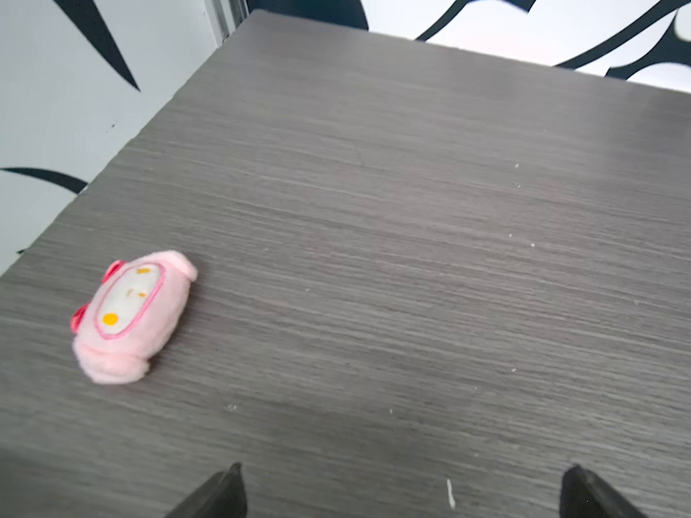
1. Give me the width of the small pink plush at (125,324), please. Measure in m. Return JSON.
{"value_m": 0.037}
